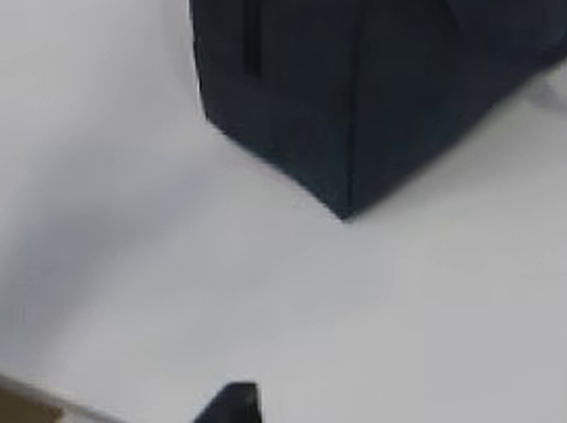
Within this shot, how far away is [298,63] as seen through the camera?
509 millimetres

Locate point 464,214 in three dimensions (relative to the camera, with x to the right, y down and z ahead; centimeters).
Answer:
(10.3, 0.2, 57.8)

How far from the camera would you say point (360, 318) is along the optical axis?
541 mm

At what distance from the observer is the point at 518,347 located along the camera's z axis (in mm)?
511

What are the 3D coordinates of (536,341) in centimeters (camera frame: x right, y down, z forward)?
(13.0, 6.7, 51.2)

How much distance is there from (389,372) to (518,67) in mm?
189

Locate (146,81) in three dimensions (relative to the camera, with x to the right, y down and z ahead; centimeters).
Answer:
(-8.9, -8.6, 70.0)

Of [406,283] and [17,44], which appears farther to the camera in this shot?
[17,44]

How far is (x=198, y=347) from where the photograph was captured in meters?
0.544

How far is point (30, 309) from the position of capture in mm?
578

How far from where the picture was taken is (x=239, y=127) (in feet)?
1.991

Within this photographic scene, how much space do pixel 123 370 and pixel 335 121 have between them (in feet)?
0.553

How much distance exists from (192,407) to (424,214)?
171mm

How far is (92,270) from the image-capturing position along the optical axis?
0.592 m

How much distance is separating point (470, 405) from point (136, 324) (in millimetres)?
186

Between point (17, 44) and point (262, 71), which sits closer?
point (262, 71)

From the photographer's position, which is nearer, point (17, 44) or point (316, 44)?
point (316, 44)

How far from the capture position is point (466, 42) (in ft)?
1.671

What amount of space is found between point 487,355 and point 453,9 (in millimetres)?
175

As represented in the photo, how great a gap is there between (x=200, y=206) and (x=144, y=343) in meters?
0.099

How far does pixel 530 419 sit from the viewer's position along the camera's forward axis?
48.2 cm
